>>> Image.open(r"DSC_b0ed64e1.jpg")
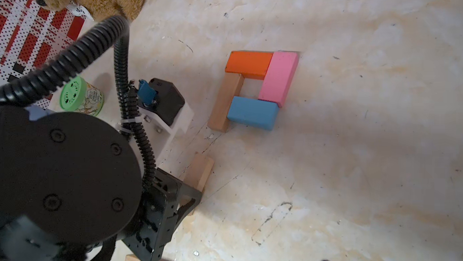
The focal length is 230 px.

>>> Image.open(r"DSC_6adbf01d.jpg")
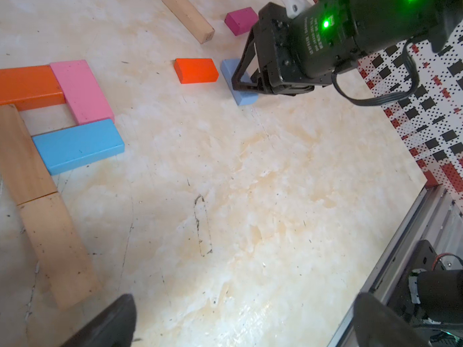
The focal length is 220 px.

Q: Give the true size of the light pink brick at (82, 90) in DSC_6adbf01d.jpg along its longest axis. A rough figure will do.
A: About 60 mm
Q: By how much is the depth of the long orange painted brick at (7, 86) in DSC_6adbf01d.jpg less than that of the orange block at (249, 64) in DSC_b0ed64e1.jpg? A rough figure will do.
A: 119 mm
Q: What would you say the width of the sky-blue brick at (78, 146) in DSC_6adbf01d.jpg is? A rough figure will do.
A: About 31 mm
